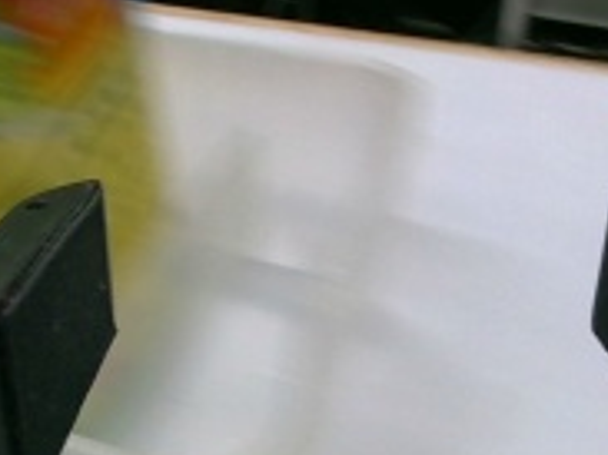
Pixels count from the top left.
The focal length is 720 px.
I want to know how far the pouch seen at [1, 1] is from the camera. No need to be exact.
7 in
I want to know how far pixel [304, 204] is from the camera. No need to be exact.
12 in
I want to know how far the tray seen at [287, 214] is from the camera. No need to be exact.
12 in
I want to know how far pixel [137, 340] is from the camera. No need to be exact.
11 in
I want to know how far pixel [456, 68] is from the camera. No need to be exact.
18 in
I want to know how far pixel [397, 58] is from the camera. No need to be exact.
18 in
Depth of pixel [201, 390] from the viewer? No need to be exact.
10 in
